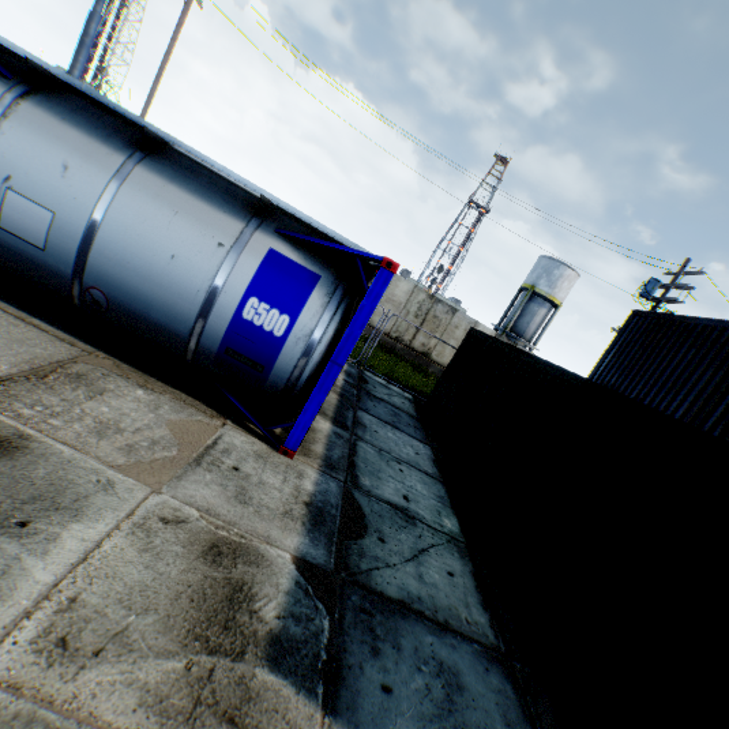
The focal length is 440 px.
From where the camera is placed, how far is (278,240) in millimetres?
5832

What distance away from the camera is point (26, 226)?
5.59m

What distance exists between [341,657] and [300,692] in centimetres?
52

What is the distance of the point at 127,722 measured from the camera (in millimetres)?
2306

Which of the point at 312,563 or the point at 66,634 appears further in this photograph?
the point at 312,563

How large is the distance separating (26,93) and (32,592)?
5.90m

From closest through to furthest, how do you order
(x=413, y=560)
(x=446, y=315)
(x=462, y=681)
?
1. (x=462, y=681)
2. (x=413, y=560)
3. (x=446, y=315)

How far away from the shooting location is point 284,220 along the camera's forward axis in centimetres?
608

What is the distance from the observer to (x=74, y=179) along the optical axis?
550 centimetres

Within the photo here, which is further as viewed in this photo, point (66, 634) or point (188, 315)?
point (188, 315)

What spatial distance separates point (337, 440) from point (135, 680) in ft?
17.0

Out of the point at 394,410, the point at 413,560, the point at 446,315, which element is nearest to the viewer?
the point at 413,560

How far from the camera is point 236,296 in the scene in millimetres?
5696

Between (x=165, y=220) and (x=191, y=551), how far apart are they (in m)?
4.03

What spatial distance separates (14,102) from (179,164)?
190cm

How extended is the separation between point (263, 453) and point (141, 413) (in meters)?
1.56

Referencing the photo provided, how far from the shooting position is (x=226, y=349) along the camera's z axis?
5.89m

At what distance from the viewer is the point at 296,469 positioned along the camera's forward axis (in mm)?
5879

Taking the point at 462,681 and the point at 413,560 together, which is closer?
the point at 462,681

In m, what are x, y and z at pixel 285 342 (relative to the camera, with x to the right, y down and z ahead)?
(-1.04, -0.28, 5.80)

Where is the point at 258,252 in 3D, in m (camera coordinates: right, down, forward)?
(-1.37, -1.43, 5.72)

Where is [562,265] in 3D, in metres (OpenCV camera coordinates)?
(17.65, -8.82, 38.84)

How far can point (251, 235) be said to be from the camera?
574 centimetres
